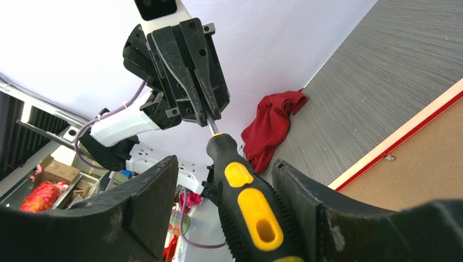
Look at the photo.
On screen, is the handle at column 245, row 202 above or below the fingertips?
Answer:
Below.
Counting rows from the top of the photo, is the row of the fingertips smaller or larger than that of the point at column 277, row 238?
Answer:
Smaller.
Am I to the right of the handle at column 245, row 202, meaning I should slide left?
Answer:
No.
